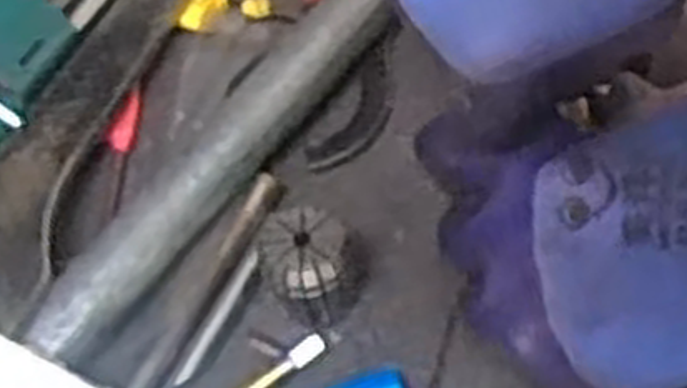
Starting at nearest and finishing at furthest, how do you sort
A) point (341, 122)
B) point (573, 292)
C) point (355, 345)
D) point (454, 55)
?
point (454, 55) < point (573, 292) < point (355, 345) < point (341, 122)

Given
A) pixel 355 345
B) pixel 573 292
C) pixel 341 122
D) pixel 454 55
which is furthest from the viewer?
pixel 341 122

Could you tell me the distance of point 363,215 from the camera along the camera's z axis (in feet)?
1.621

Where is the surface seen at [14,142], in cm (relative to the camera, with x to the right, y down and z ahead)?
(-12.1, -2.0, 50.9)

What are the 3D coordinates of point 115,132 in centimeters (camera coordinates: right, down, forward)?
(-8.6, -2.4, 51.9)

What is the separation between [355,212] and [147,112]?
9.8cm

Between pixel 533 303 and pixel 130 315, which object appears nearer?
pixel 533 303

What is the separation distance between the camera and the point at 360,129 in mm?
516

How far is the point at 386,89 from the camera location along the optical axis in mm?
525

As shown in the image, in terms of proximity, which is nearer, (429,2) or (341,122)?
(429,2)

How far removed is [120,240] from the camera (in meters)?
0.468

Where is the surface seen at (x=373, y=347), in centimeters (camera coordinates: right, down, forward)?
(1.1, 5.3, 46.3)

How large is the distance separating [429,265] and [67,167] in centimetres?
13.5

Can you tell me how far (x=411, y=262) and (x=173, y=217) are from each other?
85 mm

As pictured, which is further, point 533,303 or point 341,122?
point 341,122

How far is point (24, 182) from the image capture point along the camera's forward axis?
0.487m

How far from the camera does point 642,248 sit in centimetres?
39.9

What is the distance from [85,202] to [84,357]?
0.245 feet

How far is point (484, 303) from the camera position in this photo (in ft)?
1.415

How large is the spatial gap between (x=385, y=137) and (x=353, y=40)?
3.9 cm

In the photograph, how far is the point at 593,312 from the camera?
409mm

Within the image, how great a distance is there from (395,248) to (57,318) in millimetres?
118

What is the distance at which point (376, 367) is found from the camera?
1.501ft
